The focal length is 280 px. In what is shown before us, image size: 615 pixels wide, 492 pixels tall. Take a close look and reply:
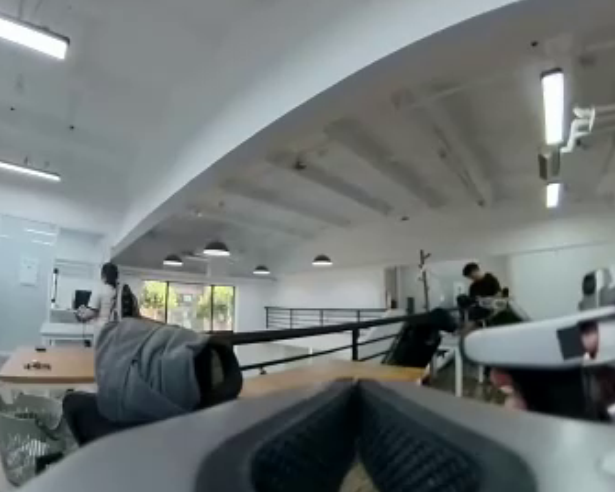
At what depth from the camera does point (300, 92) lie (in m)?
1.317

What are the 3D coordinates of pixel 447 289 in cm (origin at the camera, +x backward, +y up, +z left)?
(-614.9, -107.4, -336.5)

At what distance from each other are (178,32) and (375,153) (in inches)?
128.07

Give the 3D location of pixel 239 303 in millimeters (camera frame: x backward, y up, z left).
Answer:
(-8110, -1694, 2014)

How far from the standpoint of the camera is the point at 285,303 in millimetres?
7805

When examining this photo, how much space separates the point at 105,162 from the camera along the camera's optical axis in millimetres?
4835

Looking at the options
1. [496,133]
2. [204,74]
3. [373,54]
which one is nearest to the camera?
[373,54]

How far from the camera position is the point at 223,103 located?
7.040 ft

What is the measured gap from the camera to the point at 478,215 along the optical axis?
5.658 metres

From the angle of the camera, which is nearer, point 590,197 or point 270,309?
point 590,197

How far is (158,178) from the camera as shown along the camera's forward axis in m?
3.206

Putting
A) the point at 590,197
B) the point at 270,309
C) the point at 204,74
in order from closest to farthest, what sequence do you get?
the point at 204,74, the point at 590,197, the point at 270,309

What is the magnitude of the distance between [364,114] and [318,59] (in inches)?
96.94

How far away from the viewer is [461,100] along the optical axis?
2.799m

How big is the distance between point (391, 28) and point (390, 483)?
137.0cm

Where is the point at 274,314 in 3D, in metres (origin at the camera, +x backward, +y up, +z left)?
(-7.856, -1.962, 0.963)

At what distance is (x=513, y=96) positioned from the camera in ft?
8.168

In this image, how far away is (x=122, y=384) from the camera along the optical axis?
1.353 ft

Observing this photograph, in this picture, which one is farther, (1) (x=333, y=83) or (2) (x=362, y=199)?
(2) (x=362, y=199)

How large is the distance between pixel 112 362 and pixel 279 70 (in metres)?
1.730

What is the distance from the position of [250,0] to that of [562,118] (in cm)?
308.5

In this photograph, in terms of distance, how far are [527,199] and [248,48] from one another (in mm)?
6076

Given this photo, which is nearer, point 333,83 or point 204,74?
point 333,83
